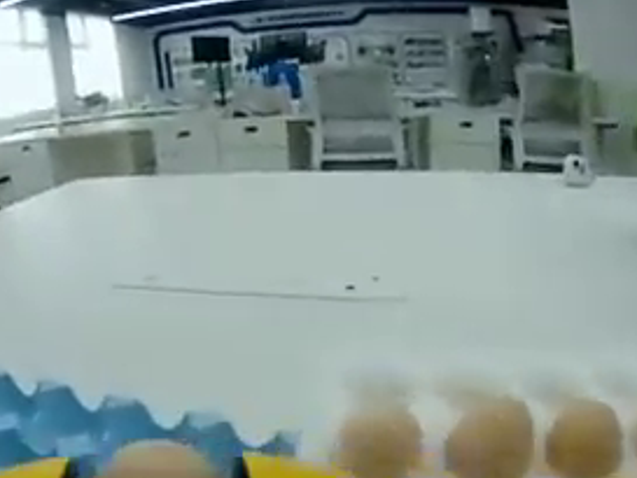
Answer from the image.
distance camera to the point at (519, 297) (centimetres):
43.0
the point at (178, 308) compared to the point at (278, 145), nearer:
point at (178, 308)
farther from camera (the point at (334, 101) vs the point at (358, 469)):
point at (334, 101)
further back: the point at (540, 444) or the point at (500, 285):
point at (500, 285)
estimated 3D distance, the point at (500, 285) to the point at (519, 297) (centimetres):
2.9
